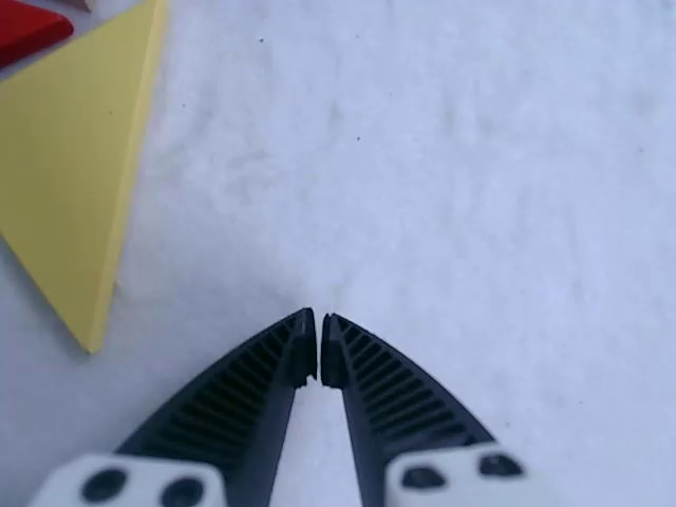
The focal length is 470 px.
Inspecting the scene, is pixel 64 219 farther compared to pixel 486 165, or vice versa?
pixel 486 165

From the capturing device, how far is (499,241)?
0.494 ft

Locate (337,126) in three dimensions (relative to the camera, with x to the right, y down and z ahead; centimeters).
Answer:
(-0.4, -3.9, 14.4)

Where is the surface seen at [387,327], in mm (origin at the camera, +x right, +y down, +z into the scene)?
(11, 22, 142)

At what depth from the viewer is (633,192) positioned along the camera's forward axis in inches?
6.31

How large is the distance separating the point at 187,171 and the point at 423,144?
2.79 inches

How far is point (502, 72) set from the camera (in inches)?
6.10

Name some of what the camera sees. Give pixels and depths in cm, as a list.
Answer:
- yellow triangle [63,190]: 12.0 cm

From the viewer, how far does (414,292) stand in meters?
0.144

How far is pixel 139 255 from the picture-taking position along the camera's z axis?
0.430 ft

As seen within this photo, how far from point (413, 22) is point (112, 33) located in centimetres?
8.7

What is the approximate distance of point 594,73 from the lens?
0.527ft

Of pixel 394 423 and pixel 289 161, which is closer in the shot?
pixel 394 423

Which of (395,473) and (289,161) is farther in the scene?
(289,161)

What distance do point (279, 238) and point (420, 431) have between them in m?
0.072

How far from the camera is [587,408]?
6.00 inches

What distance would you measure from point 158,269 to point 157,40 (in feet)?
0.212

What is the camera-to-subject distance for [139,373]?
0.129 metres
